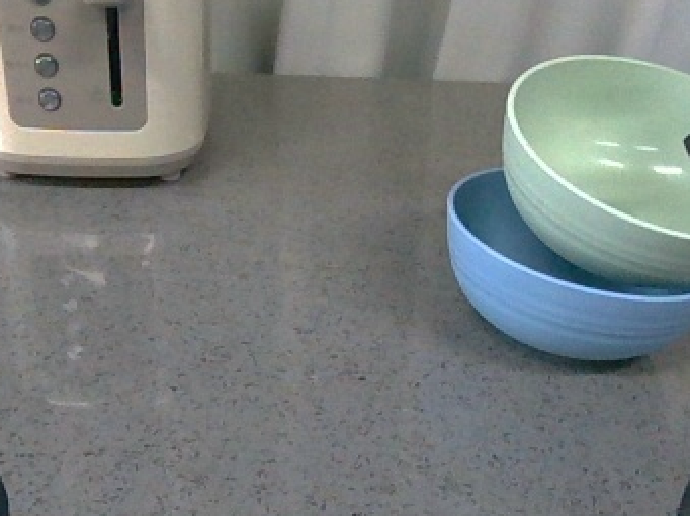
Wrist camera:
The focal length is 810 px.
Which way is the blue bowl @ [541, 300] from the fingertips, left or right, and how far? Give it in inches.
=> Something like 4.5 inches to the right.
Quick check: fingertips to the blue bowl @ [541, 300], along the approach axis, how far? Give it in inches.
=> Around 9.0 inches forward.
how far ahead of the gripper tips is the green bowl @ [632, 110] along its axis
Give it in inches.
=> Looks like 13.5 inches.
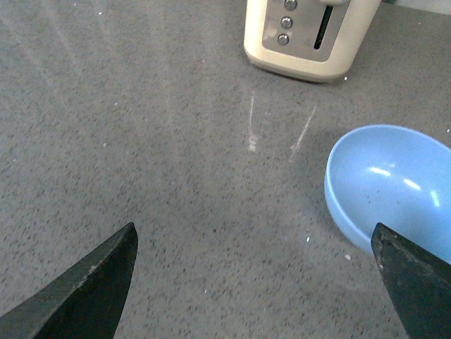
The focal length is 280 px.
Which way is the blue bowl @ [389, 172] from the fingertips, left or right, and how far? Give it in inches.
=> Something like 6.7 inches to the right.
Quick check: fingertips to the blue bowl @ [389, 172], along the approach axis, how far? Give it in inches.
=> Around 7.3 inches forward.
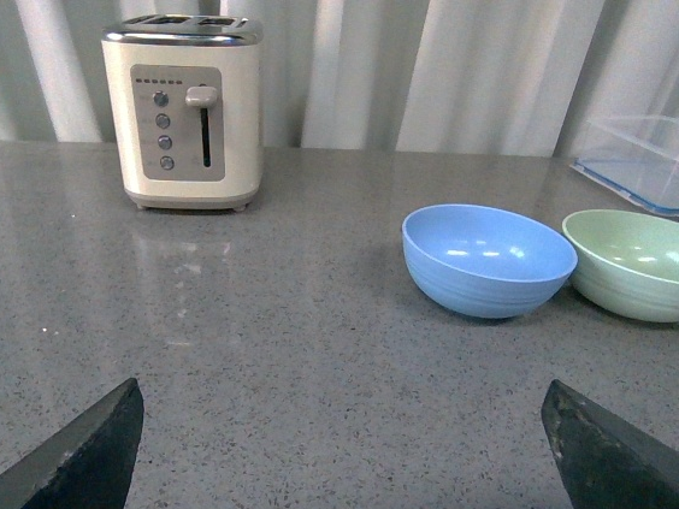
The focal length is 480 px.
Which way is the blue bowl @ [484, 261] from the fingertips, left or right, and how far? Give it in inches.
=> Something like 6.6 inches to the right.
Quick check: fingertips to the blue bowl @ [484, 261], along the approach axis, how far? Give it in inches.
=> Around 12.5 inches forward.
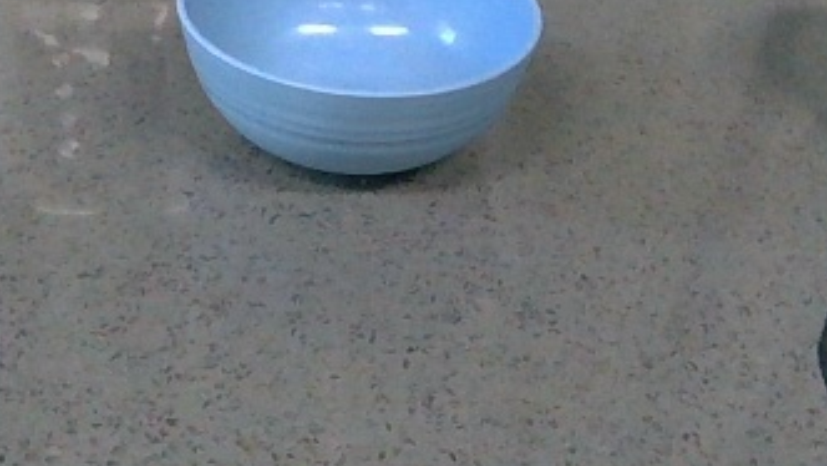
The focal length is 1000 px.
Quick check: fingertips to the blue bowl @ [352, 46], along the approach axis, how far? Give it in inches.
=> Around 12.4 inches forward.
